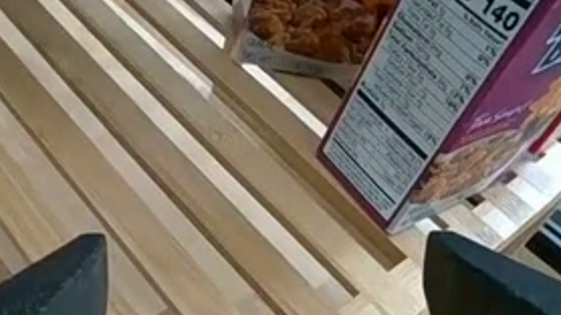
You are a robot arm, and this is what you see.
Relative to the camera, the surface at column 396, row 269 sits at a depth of 226 millimeters.
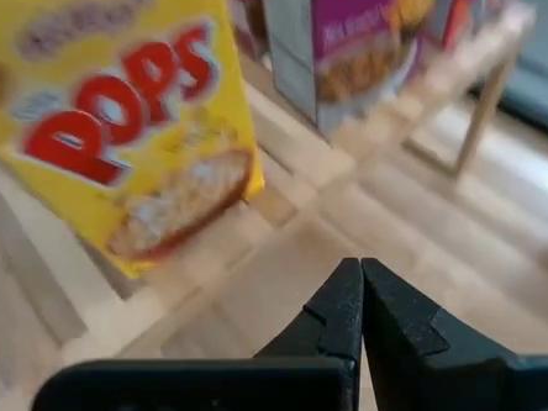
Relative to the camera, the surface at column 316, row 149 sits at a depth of 202 millimeters.
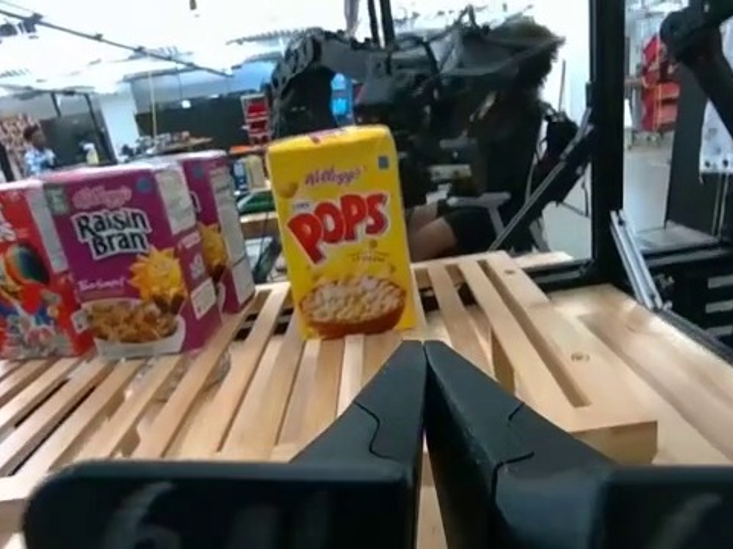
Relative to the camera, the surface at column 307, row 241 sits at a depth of 297 millimeters.
